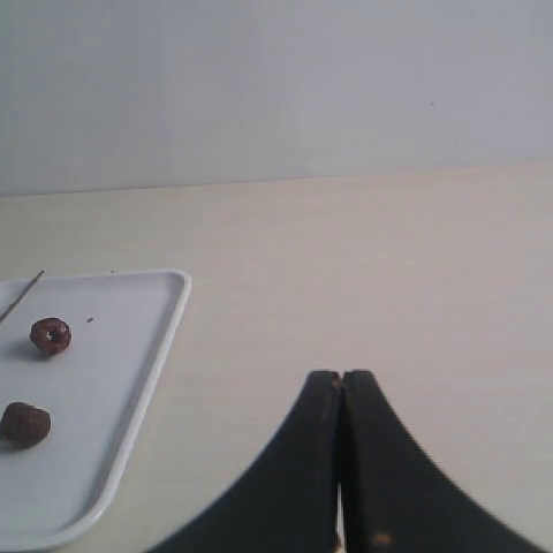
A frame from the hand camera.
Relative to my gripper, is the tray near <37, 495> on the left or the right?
left

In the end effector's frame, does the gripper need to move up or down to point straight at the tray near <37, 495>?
down

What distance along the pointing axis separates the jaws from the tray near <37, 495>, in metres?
0.160

